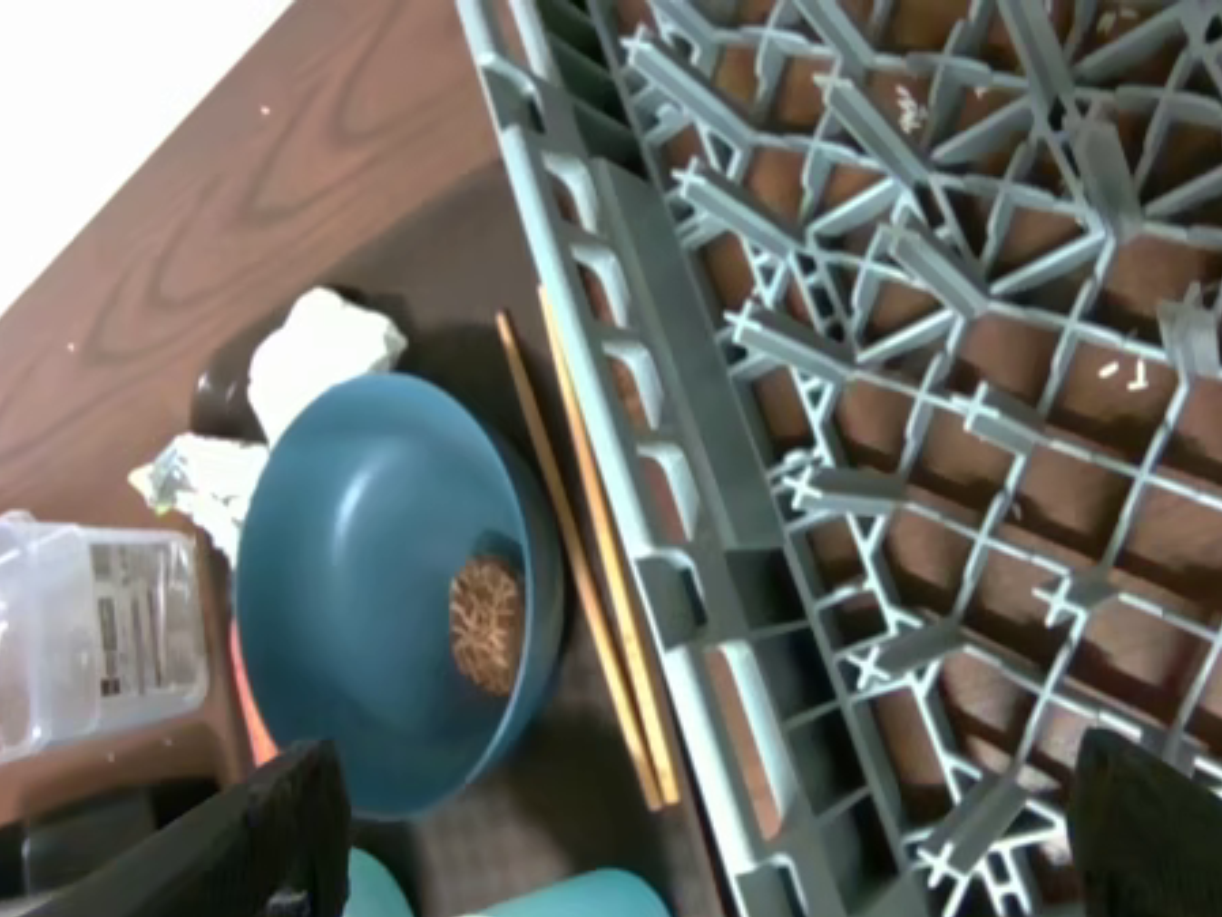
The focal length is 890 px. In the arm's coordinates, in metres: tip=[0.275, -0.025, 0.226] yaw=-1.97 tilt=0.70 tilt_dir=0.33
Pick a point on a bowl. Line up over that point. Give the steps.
Bowl: at (395, 493)
Spot straight below the gripper: (1059, 637)
Error right in the image: about -0.327 m
Error up in the image: about 0.056 m
Image right, in the arm's axes = (cos(yaw), sin(yaw)) = (cos(-1.97), sin(-1.97)) = (-0.389, -0.921)
Image up, in the arm's axes = (-sin(yaw), cos(yaw)) = (0.921, -0.389)
Move = error right * image right + error up * image up = -0.327 * (-0.389, -0.921) + 0.056 * (0.921, -0.389) = (0.179, 0.279) m
Target = tip + move = (0.275, -0.025) + (0.179, 0.279) = (0.454, 0.254) m
Length of the move = sqrt(0.179^2 + 0.279^2) = 0.331 m
Already lined up (within 0.02 m)? 0.331 >= 0.02, so no
